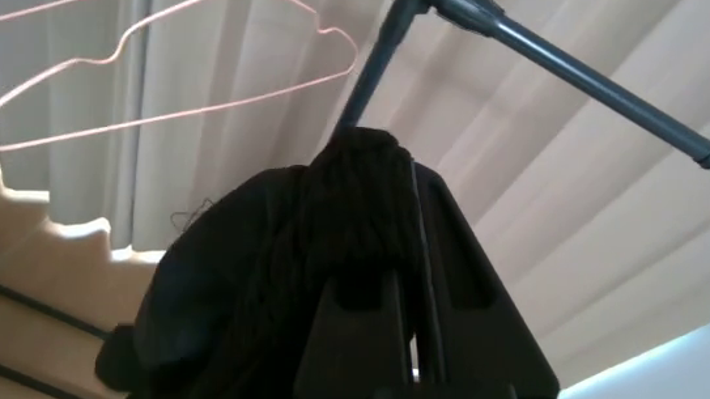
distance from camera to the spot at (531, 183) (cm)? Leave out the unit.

86.1

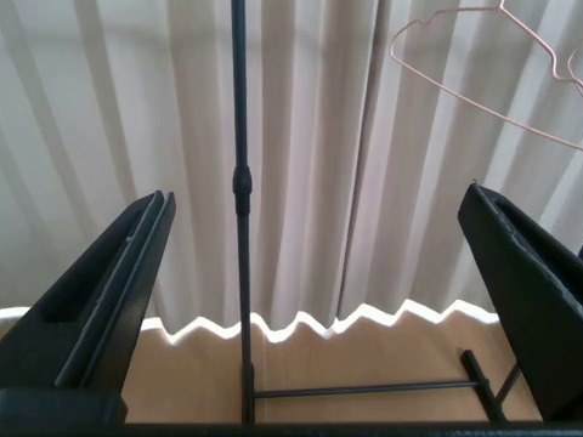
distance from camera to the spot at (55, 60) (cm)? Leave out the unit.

91.1

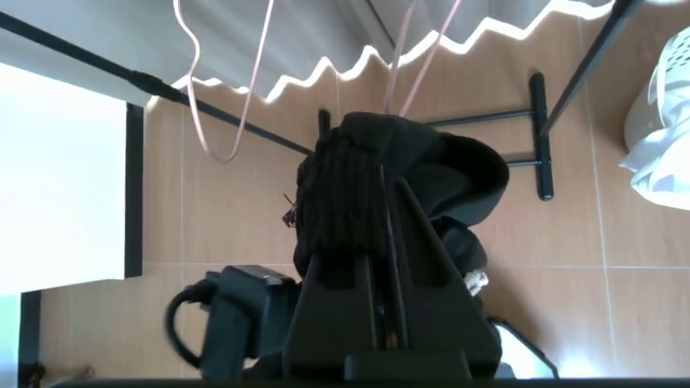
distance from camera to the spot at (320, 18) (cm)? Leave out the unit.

106.5

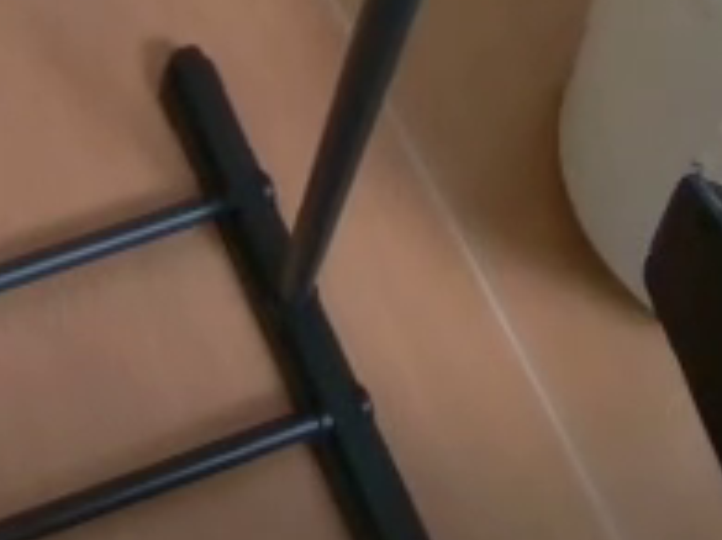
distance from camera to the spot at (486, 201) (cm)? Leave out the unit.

89.6

